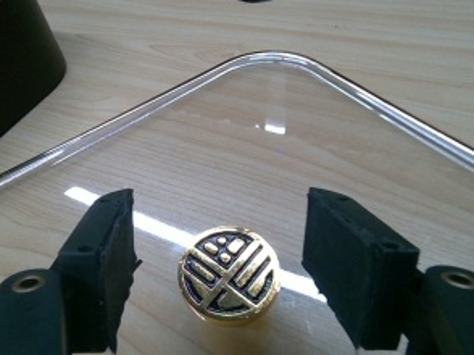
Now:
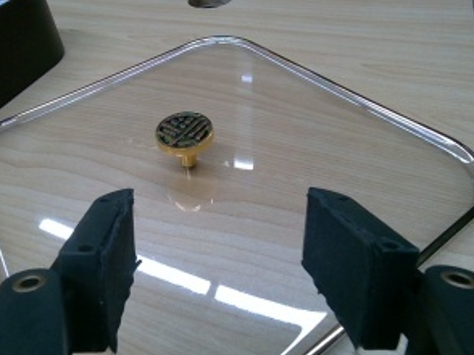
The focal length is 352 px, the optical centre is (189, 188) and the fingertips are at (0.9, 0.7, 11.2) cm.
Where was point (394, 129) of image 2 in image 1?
out of view
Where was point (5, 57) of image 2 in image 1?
out of view
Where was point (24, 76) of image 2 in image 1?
[8, 113]
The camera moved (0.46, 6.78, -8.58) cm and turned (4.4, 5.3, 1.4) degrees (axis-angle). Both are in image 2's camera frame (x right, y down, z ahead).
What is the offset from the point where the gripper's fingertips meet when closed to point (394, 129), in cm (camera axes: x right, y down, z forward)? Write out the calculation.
Match in image 1: out of view, so can't triangulate
Depth ≈ 22.3 cm
Right of the camera = (x - centre x) × depth / focal length = (394 - 189) × 22.3 / 352 = 13.0 cm
Down from the camera = (y - centre y) × depth / focal length = (129 - 188) × 22.3 / 352 = -3.7 cm
From the fingertips = (right, down, depth) - fingertips = (13.0, -3.7, 22.3) - (0.9, 0.7, 11.2) = (12.1, -4.4, 11.1) cm
Between the fingers? no
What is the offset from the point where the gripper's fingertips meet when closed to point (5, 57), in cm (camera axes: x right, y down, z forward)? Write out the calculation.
Match in image 1: out of view, so can't triangulate
Depth ≈ 27.8 cm
Right of the camera ≈ -14.7 cm
Down from the camera ≈ -10.5 cm
From the fingertips = (right, down, depth) - fingertips = (-14.7, -10.5, 27.8) - (0.9, 0.7, 11.2) = (-15.6, -11.2, 16.6) cm
Between the fingers? no
